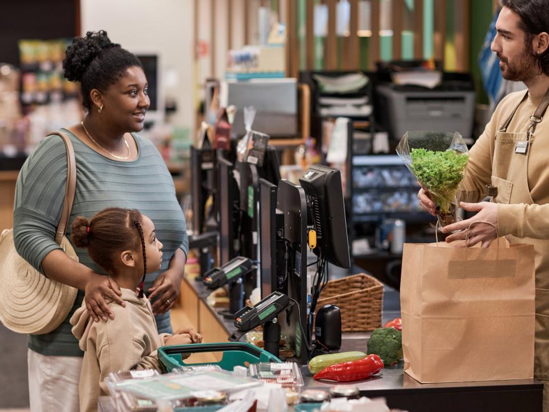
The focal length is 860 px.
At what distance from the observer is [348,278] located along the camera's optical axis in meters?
3.14

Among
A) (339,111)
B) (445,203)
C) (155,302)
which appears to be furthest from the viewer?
(339,111)

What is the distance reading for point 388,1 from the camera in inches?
274

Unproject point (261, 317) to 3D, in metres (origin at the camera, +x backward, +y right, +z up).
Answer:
(-2.57, -0.04, -0.33)

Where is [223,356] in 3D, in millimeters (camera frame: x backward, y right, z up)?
(-2249, -133, -392)

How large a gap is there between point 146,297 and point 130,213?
11.6 inches

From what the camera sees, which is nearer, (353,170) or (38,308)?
(38,308)

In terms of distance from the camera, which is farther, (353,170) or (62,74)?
(62,74)

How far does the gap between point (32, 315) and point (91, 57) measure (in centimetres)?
83

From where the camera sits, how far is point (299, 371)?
201 cm

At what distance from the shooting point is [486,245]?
7.14 ft

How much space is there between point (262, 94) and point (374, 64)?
169 cm

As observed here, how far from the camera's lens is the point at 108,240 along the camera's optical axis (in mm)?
2428

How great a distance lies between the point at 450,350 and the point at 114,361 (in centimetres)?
88

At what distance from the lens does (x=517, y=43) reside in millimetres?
2307

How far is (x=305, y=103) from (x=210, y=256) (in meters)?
1.59

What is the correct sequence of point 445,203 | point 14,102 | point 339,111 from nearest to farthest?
point 445,203, point 339,111, point 14,102

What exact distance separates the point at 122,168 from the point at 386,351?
3.29 feet

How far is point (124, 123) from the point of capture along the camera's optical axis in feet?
8.97

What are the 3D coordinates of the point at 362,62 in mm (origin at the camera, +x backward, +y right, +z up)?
(-7117, 727, 1191)

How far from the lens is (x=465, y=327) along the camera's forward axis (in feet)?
7.33

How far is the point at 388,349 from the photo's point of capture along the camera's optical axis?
8.08 feet

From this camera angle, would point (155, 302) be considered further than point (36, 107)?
No
